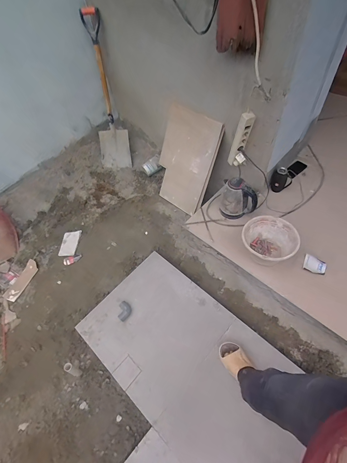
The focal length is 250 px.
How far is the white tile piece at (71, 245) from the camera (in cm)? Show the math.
Opposite edges: (81, 230), (58, 256)
Physical span ~ 22.6 cm
Span in pixels = sqrt((81 - 58)**2 + (256 - 230)**2) = 35 px
Distance from the camera = focal length * physical span / span in pixels = 250 * 22.6 / 35 = 161.4 cm
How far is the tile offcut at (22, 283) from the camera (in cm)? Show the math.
Opposite edges: (36, 262), (7, 300)
Physical span ~ 29.1 cm
Span in pixels = sqrt((36 - 7)**2 + (300 - 262)**2) = 48 px
Distance from the camera = focal length * physical span / span in pixels = 250 * 29.1 / 48 = 151.6 cm
